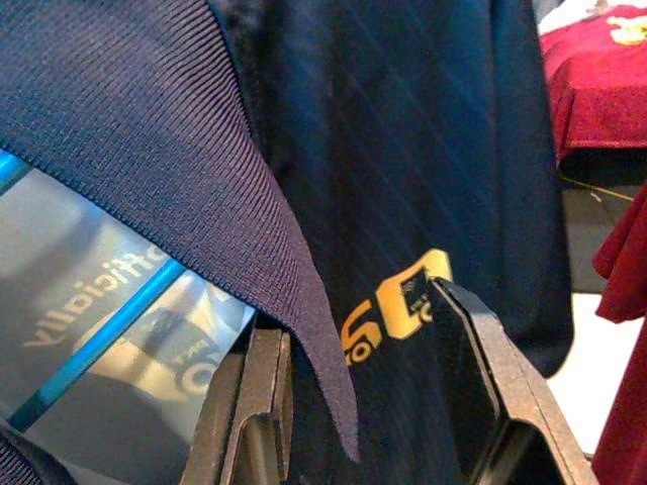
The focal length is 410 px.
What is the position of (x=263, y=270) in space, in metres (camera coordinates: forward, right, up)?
(0.091, -0.013, -0.008)

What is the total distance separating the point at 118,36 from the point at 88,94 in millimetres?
13

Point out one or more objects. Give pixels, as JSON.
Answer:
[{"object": "blue hanger", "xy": [91, 344]}]

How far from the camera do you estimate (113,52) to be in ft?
0.250

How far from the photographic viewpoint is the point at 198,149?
87 mm

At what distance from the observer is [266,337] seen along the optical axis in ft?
0.277

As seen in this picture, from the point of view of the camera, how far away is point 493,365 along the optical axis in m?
0.077

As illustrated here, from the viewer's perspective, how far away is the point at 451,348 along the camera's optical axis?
9.3cm

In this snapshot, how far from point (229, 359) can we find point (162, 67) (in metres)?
0.060

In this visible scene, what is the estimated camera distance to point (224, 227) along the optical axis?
3.44 inches

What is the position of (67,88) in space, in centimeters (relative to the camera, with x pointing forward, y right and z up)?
(7.2, -4.6, 2.6)

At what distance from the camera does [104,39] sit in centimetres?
7.6

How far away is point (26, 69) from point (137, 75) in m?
0.018

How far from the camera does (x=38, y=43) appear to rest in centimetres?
7.1
